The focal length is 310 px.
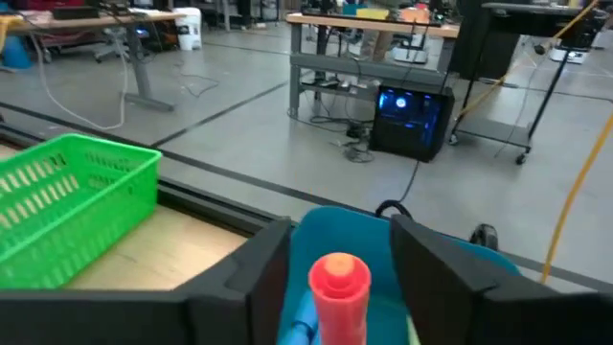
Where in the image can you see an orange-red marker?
[341, 282]

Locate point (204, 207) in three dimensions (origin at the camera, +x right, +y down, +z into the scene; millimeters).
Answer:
(-94, 31, 279)

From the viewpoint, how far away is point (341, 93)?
8.521 feet

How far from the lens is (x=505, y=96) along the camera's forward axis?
3277mm

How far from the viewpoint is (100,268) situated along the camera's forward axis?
23.3cm

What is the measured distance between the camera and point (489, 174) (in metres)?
2.028

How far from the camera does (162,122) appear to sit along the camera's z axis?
249.1 cm

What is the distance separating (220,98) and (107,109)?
97.7 cm

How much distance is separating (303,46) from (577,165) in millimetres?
2288

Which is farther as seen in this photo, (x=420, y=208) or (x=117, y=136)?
(x=117, y=136)

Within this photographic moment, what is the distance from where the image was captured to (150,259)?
0.802ft

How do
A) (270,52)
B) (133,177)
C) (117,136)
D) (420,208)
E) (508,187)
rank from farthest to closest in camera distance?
(270,52) → (117,136) → (508,187) → (420,208) → (133,177)

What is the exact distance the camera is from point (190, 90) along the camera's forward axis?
10.455ft

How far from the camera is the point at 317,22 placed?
2233mm

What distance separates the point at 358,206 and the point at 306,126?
3.554 feet

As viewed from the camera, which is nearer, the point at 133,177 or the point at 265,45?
the point at 133,177

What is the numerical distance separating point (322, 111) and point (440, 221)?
1.587m

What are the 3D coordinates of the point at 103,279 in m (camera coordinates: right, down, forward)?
(-0.151, 0.078, 0.226)
